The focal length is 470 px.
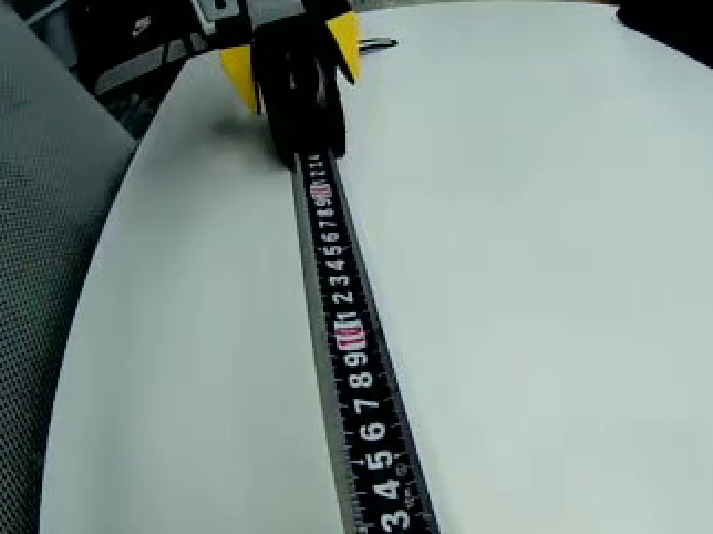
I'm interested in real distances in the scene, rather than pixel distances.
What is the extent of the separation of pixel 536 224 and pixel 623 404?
102mm

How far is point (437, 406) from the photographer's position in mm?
155

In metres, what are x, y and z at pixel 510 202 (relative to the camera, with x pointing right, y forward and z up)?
(0.078, 0.232, 0.035)

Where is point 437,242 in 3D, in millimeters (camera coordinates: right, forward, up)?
(37, 216, 12)

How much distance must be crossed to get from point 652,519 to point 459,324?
0.10 m

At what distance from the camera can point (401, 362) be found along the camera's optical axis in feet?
0.56

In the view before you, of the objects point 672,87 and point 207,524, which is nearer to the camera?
point 207,524

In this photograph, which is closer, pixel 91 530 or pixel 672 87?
pixel 91 530

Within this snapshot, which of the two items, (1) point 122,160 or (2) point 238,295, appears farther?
(1) point 122,160

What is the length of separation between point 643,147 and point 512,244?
0.15 meters

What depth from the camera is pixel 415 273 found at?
203 mm

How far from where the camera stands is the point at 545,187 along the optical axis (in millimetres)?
238

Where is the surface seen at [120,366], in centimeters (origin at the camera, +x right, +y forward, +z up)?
(-10.9, 19.4, -4.1)

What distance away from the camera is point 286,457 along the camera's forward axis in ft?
0.49

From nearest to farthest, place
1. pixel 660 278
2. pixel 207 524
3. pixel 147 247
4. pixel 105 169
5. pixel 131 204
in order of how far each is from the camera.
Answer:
pixel 207 524 → pixel 660 278 → pixel 147 247 → pixel 131 204 → pixel 105 169

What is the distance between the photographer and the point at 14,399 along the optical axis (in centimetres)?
19.1

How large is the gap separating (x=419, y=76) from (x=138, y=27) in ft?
3.09

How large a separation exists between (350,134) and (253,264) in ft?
0.42

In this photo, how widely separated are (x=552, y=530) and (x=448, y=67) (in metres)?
0.37

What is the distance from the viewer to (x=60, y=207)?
11.14 inches

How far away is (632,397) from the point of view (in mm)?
143

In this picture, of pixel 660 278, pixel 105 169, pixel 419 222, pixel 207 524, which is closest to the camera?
pixel 207 524

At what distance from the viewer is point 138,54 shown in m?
0.99
